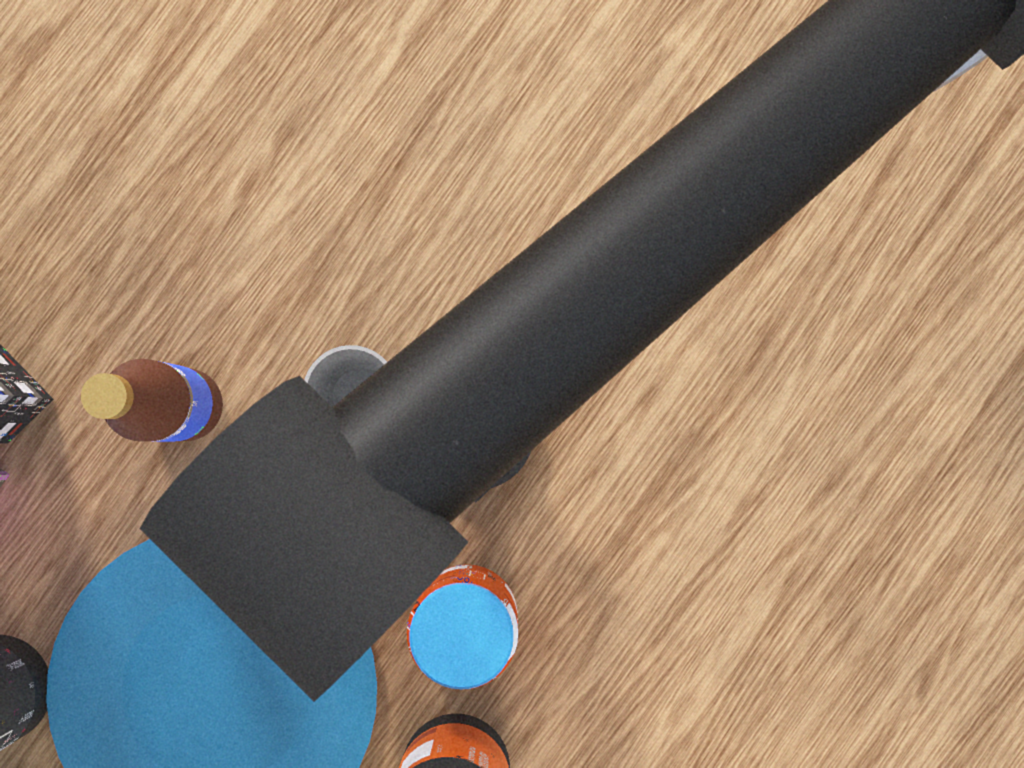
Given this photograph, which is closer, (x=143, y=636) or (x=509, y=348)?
(x=509, y=348)

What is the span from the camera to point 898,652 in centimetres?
113.3

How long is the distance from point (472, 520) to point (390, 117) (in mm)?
340

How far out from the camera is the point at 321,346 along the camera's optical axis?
45.02 inches

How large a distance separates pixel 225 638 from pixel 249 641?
20 millimetres

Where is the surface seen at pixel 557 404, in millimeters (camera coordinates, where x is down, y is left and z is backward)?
(7, -15, -471)

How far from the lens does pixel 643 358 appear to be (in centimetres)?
114.3

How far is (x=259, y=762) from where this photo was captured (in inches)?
44.34

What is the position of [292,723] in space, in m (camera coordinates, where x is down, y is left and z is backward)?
(0.276, 0.178, -1.127)

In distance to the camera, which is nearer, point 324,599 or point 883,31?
point 324,599

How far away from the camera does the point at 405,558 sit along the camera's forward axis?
0.43m

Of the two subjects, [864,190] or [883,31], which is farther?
[864,190]

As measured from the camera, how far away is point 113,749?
3.679 ft

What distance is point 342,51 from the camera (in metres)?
1.15

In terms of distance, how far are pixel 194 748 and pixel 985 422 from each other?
699mm

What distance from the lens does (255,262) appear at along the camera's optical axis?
114.6 cm

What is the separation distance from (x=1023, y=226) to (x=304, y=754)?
2.397ft
